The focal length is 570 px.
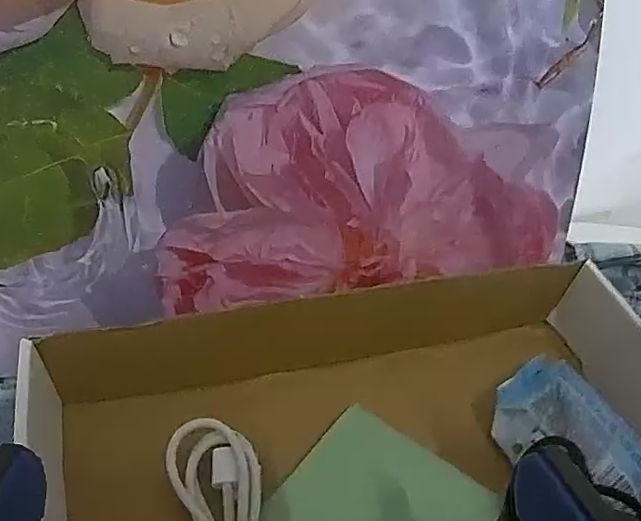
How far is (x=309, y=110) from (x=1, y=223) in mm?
120

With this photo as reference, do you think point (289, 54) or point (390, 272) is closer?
point (289, 54)

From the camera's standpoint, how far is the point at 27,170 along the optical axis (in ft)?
0.587

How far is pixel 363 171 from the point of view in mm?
215

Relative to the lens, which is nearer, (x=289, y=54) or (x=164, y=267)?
(x=289, y=54)

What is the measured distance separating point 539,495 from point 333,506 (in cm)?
9.7

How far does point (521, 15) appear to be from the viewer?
20.3cm

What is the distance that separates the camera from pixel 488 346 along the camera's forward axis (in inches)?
9.85

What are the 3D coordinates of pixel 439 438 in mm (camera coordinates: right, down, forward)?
(47, 68, 210)

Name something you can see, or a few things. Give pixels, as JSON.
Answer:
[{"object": "open cardboard box", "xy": [46, 494]}]

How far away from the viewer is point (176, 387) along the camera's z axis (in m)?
0.207

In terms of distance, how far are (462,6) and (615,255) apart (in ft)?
0.583

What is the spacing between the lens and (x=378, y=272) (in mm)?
236

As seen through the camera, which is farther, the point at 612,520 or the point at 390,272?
the point at 390,272

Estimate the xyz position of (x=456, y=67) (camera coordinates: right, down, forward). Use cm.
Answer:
(5.3, -7.4, 20.6)

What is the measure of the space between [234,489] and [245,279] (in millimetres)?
82

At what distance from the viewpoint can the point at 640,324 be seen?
0.218 metres

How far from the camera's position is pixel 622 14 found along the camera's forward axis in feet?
0.955
